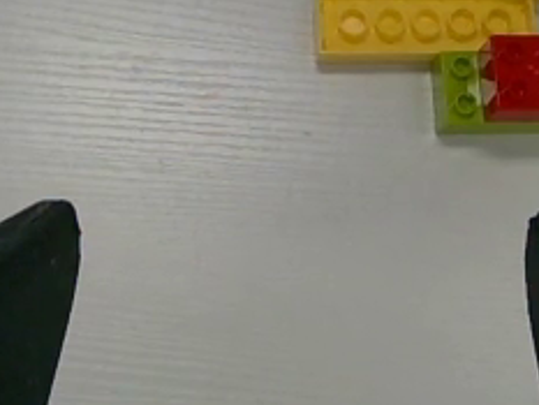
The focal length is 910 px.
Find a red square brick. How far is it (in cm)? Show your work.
Location: (526, 65)
Opposite edges: (526, 35), (526, 119)
Span in the image = 119 - 35 = 84 px
Real span ≈ 3.3 cm
Distance from the camera = focal length · real span / span in the image = 910 · 3.3 / 84 = 35.8 cm
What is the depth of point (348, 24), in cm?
37.9
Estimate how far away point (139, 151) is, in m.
0.368
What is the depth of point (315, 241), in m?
0.366
